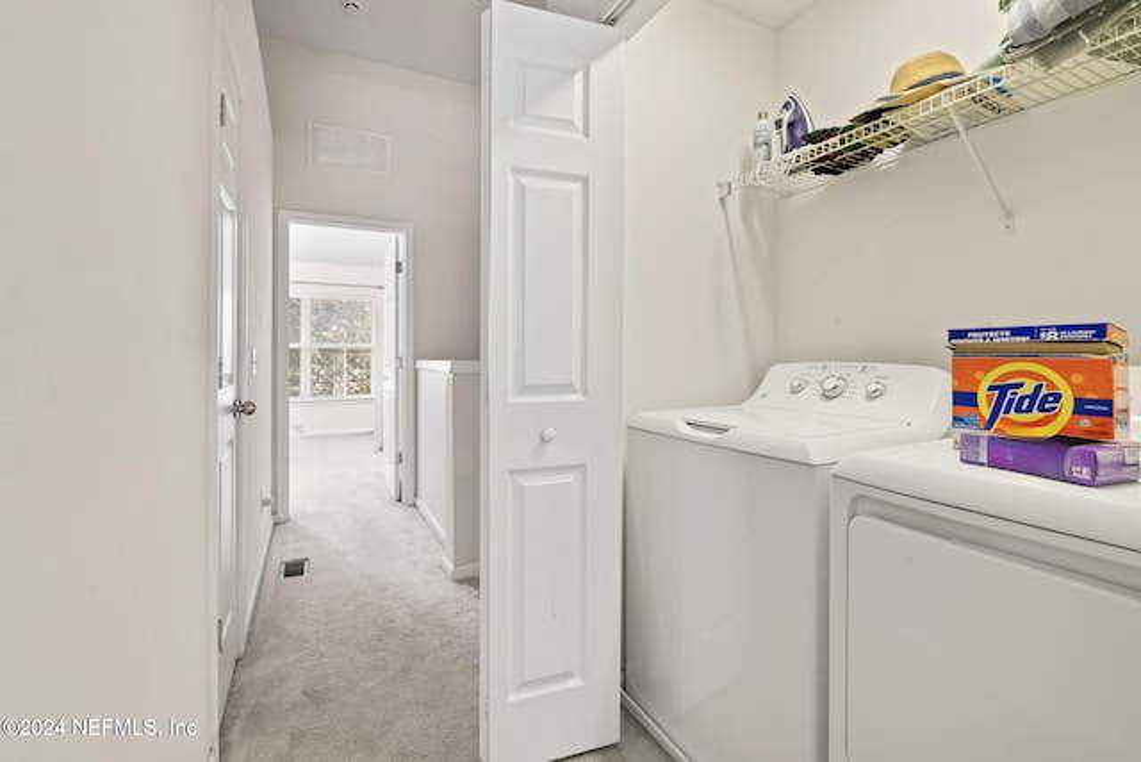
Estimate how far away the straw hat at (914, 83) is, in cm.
130.1
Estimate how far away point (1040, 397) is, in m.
0.76
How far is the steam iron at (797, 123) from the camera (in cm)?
163.9
